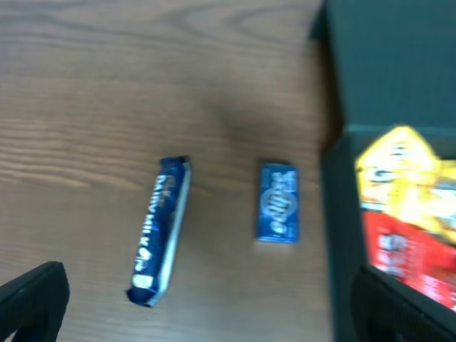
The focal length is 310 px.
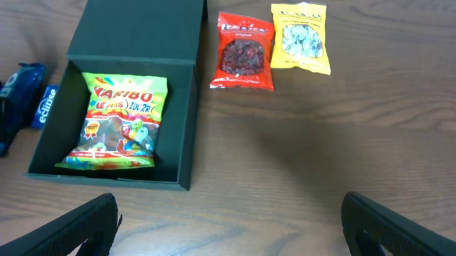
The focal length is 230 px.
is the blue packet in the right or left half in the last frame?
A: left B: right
A: left
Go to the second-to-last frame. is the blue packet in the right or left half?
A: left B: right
A: left
